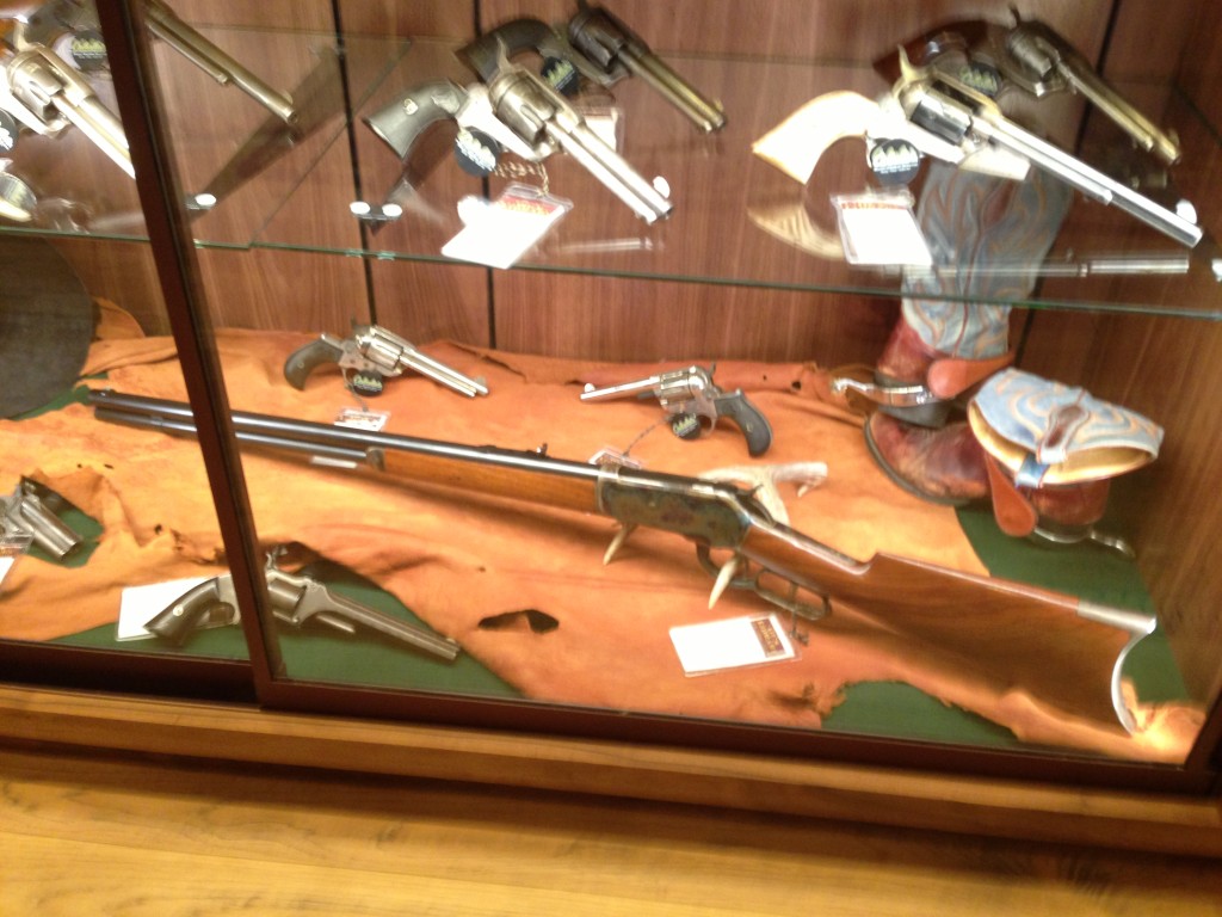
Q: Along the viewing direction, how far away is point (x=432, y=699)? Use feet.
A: ~4.9ft
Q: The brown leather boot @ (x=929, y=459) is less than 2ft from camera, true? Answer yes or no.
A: no
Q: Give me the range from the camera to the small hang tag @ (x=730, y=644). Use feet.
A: ~5.1ft
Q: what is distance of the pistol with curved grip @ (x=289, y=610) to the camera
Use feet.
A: ~5.1ft
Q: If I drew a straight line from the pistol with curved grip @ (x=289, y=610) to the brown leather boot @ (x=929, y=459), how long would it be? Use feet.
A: ~2.1ft
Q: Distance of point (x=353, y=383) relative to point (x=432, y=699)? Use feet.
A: ~1.2ft
